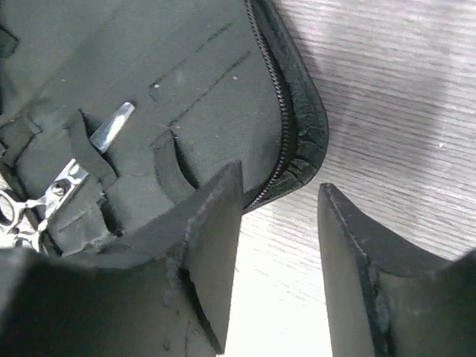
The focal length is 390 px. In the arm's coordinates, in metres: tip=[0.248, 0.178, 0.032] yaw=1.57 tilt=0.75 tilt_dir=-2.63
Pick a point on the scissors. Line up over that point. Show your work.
Scissors: pixel (26, 237)
Spot straight below the gripper: (289, 176)
Gap right in the picture ≈ -0.180 m
Gap up in the picture ≈ -0.066 m
Picture right, in the arm's axes = (cos(yaw), sin(yaw)) = (cos(1.57), sin(1.57)) = (0.001, 1.000)
Picture up, in the arm's axes = (-sin(yaw), cos(yaw)) = (-1.000, 0.001)
Move = gap right · picture right + gap up · picture up = -0.180 · (0.001, 1.000) + (-0.066) · (-1.000, 0.001) = (0.066, -0.180) m
New position = tip + move = (0.248, 0.178) + (0.066, -0.180) = (0.314, -0.002) m
Distance to move = √(0.066² + (-0.180)²) = 0.192 m
Lined up to begin with (within 0.02 m)? 0.192 ≥ 0.02, so no
